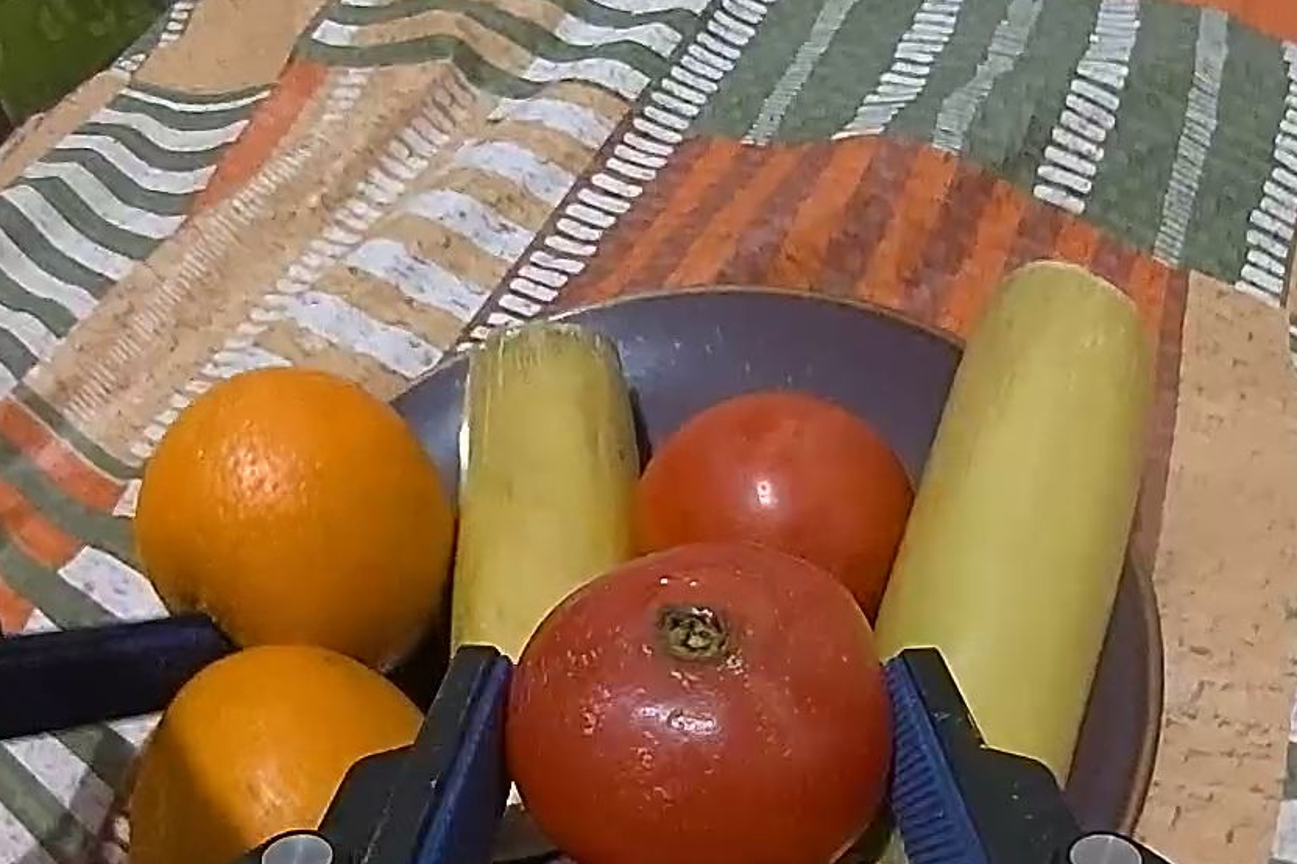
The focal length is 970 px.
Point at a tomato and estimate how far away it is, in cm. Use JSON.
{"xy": [696, 707], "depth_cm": 9.6}
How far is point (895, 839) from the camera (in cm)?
11.8
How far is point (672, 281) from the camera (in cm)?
25.1
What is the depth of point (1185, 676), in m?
0.160
